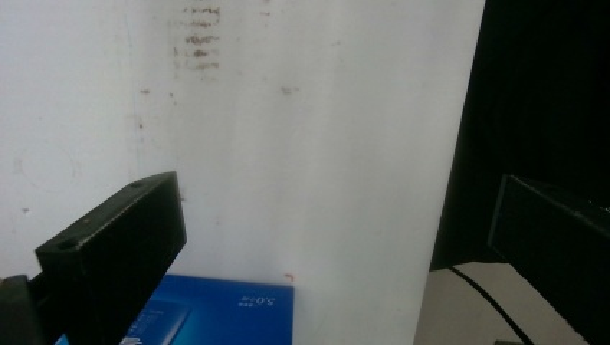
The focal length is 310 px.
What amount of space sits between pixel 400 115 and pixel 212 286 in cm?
24.6

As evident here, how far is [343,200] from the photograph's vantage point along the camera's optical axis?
30.5 centimetres

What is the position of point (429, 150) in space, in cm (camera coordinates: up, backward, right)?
(2.1, -29.3, 11.7)

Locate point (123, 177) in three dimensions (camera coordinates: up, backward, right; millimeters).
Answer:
(-4, -297, -174)

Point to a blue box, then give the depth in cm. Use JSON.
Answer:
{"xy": [223, 316], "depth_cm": 27.2}

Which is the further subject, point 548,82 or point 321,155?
point 548,82

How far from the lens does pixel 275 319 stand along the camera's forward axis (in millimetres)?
275

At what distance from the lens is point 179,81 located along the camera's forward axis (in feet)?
0.90

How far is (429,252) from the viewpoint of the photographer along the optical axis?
12.58 inches

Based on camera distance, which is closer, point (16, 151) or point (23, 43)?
point (23, 43)

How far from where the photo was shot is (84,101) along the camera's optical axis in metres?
0.28

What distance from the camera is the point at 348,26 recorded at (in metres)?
0.27

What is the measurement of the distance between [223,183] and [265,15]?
0.15 metres

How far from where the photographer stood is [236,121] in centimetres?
28.5

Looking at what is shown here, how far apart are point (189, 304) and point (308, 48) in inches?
9.95

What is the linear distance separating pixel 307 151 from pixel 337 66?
0.08 m

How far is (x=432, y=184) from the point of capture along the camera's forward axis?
0.989ft
